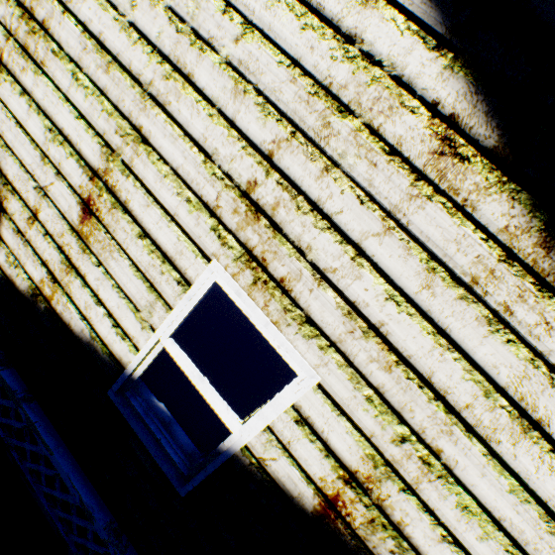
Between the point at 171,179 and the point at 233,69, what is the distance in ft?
2.62

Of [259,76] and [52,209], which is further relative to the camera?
[52,209]

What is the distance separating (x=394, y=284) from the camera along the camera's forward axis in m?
1.70

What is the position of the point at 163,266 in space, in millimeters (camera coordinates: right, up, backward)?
(-827, 83, -2337)

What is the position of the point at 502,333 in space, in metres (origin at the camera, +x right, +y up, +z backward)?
(1.11, -0.28, -1.52)

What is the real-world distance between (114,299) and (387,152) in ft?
7.38

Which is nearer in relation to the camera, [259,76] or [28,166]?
[259,76]

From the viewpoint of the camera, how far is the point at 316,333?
1915 mm

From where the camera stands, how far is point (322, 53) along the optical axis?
5.63 feet

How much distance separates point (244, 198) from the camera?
2.01 metres

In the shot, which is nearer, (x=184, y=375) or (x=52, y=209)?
(x=52, y=209)

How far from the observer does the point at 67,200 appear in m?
2.66

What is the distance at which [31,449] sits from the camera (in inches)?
136

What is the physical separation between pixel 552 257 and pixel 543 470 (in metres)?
1.05

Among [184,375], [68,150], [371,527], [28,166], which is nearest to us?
[371,527]

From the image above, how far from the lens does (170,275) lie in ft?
7.60

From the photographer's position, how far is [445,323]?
1619mm

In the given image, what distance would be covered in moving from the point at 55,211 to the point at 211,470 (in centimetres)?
244

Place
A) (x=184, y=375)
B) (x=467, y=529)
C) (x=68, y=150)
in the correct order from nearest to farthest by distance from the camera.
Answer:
(x=467, y=529), (x=68, y=150), (x=184, y=375)

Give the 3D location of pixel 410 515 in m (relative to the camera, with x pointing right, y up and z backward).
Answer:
(0.77, -1.38, -1.81)

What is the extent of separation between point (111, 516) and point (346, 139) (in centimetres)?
362

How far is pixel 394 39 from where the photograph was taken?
157cm

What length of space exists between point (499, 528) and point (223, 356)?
441 cm
